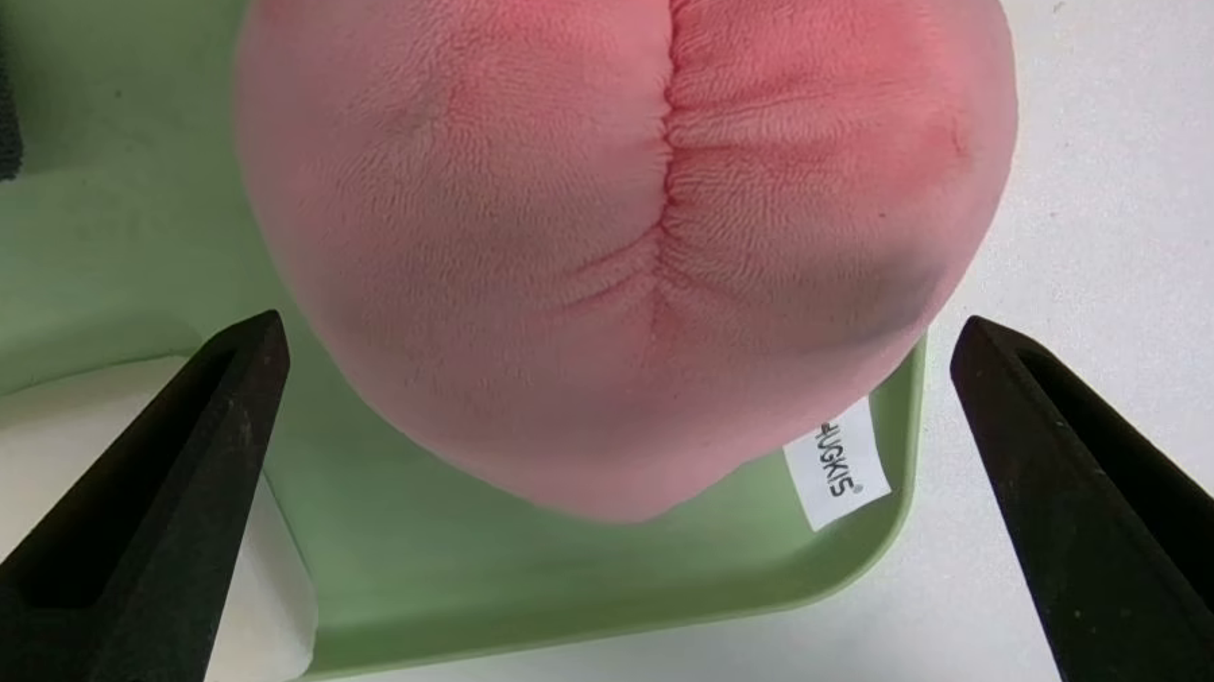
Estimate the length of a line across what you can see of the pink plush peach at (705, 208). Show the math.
Physical size: about 11.0 cm
Endpoints: (254, 208), (996, 208)
Apparent size = 996 - 254 = 742 px
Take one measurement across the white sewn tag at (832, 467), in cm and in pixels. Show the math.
Physical size: about 2.3 cm
Endpoints: (795, 483), (877, 449)
Apparent size = sqrt((877 - 795)^2 + (483 - 449)^2) = 89 px
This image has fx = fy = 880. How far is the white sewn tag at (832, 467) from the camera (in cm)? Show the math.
Distance = focal length * physical size / apparent size = 880 * 2.3 / 89 = 22.7 cm
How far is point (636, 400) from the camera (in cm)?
13.2
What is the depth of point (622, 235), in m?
0.12
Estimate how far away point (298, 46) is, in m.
0.12
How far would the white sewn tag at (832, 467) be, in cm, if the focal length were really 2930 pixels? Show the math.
Distance = focal length * physical size / apparent size = 2930 * 2.3 / 89 = 75.7 cm
